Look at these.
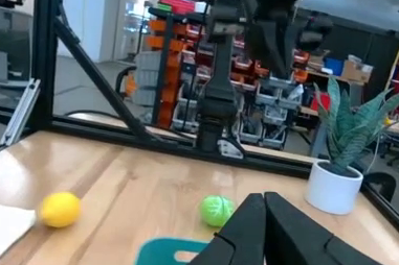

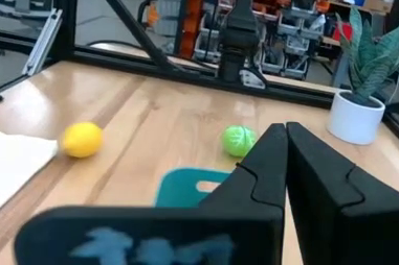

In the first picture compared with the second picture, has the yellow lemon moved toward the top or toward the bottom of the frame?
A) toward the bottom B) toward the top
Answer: A)
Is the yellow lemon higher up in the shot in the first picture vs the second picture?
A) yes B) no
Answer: B)
